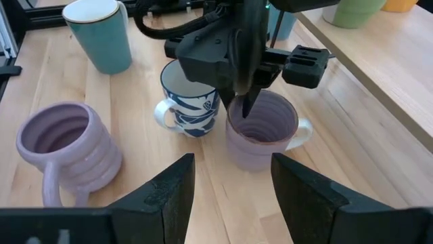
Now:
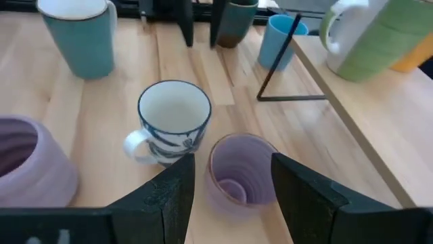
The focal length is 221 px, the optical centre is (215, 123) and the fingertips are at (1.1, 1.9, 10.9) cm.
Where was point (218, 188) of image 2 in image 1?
[242, 136]
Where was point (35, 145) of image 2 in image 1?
[86, 125]
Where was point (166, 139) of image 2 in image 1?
[188, 103]
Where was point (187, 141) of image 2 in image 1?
[206, 103]
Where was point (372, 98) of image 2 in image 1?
[370, 40]
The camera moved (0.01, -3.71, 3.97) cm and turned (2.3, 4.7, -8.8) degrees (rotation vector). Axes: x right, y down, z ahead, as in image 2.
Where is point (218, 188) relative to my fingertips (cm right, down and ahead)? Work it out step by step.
Match in image 1: (242, 136)
Lens distortion: small
Corrected for the turn = (242, 136) rotated by (-2.3, -4.7, 8.8) degrees = (221, 147)
Shift in y = 147 - 188 = -41 px
Pixels from centre = 147 - 123 = 24 px
Depth = (focal length * move down - pixels from centre * move ahead) / shift = (221 * (-3.71) - 24 * 3.97) / (-41) = (-819.91 - 95.28) / (-41) = -915.19 / (-41) = 22.3 cm
Right of the camera = (x - centre x) * depth / focal length = (218 - 215) * 22.3 / 221 = 0.3 cm
Down from the camera = (y - centre y) * depth / focal length = (188 - 123) * 22.3 / 221 = 6.6 cm
Offset = (right, down, depth) - fingertips = (0.3, 6.6, 22.3) - (1.1, 1.9, 10.9) = (-0.8, 4.7, 11.4) cm
Between the fingers? no
